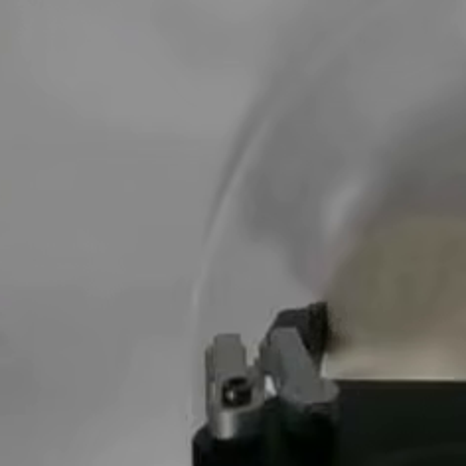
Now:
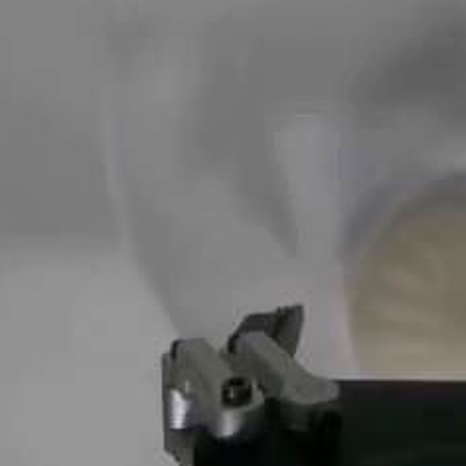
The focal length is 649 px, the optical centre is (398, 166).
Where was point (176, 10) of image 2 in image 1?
[261, 249]
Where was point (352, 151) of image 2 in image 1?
hidden
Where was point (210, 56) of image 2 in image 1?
[292, 295]
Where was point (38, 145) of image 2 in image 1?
[116, 368]
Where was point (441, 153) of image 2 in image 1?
out of view
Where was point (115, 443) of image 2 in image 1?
out of view
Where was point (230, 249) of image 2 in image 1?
out of view
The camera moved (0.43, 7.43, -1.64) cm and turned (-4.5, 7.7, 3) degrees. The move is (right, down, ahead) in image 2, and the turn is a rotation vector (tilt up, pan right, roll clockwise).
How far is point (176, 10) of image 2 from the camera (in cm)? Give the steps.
Same point in image 1: (261, 249)
Lens distortion: small
With the camera's turn undone = (261, 249) rotated by (4.5, -7.7, -3) degrees = (171, 209)
Disparity in y = 209 - 10 = 199 px
Pixels from centre = 209 - 166 = 43 px
Depth = (focal length · move down - pixels from centre · move ahead) / disparity = (649 · 7.43 - 43 · (-1.64)) / 199 = (4822.07 - (-70.52)) / 199 = 4892.59 / 199 = 24.6 cm
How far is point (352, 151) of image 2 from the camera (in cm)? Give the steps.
Same point in image 1: hidden, so can't triangulate
Depth by eye ≈ 26.5 cm
